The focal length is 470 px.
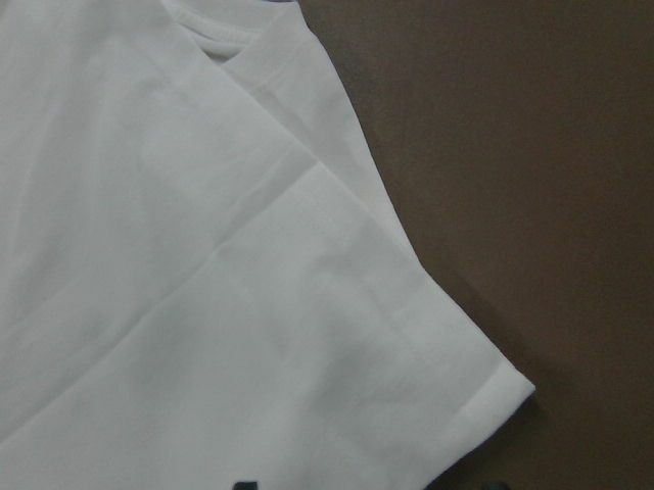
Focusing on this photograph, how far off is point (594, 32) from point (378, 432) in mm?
186

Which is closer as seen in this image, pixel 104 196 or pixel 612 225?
pixel 612 225

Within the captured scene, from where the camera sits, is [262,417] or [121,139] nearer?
[262,417]

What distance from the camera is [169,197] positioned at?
220 mm

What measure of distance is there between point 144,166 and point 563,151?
186 mm

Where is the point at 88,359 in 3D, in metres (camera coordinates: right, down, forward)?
(-0.108, 0.053, 0.213)

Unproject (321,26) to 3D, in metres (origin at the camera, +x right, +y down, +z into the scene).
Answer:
(-0.003, -0.106, 0.230)

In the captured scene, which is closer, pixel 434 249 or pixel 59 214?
pixel 434 249

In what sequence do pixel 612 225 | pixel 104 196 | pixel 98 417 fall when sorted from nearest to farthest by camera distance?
pixel 612 225 → pixel 98 417 → pixel 104 196

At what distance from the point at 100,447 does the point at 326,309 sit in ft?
0.380

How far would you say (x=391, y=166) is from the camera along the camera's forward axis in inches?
8.11

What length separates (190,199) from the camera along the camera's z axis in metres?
0.217

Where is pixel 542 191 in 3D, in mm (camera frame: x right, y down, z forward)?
(85, -21, 189)

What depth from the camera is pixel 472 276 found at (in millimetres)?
188

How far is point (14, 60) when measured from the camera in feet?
0.865

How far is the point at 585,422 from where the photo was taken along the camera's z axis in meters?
0.167

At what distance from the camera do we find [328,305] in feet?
0.625

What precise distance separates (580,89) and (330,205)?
0.373 ft

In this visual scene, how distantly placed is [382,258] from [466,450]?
0.076 metres

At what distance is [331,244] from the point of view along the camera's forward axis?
0.642 feet

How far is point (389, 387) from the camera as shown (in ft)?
0.583

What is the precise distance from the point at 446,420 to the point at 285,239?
95 mm

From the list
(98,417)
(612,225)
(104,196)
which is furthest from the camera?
(104,196)
